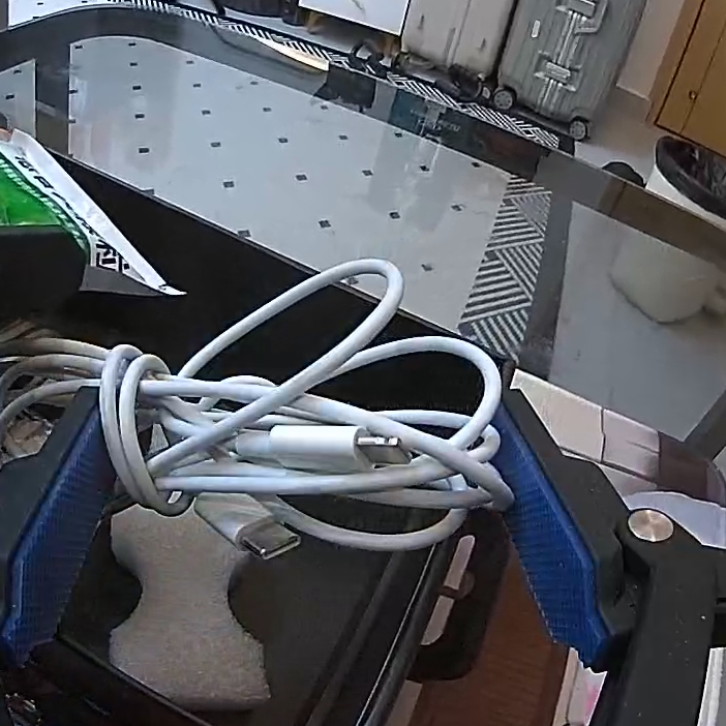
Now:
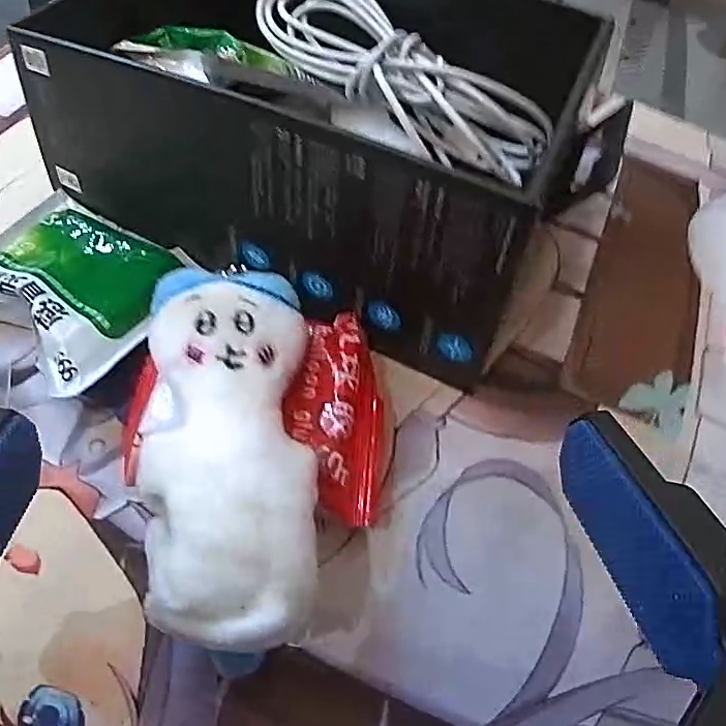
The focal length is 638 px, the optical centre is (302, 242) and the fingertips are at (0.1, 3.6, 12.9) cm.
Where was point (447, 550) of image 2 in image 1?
out of view
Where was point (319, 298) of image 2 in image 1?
[92, 725]
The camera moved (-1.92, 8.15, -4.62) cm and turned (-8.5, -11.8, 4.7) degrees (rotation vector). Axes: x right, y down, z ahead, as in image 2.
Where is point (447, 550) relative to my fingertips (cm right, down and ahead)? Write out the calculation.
Match in image 1: out of view, so can't triangulate
Estimated depth ≈ 14.4 cm
Right of the camera ≈ 3.7 cm
Down from the camera ≈ 7.7 cm
From the fingertips = (right, down, depth) - fingertips = (3.7, 7.7, 14.4) - (0.1, 3.6, 12.9) = (3.6, 4.1, 1.5) cm
Would closing now pinch that exact spot? no
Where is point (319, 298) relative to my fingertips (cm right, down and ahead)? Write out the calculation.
Match in image 1: (92, 725)
Lens distortion: too large to triangulate
Estimated depth ≈ 18.6 cm
Right of the camera = (x - centre x) × depth / focal length = (319 - 302) × 18.6 / 638 = 0.5 cm
Down from the camera = (y - centre y) × depth / focal length = (298 - 242) × 18.6 / 638 = 1.6 cm
From the fingertips = (right, down, depth) - fingertips = (0.5, 1.6, 18.6) - (0.1, 3.6, 12.9) = (0.4, -2.0, 5.7) cm
Would closing now pinch that exact spot? no
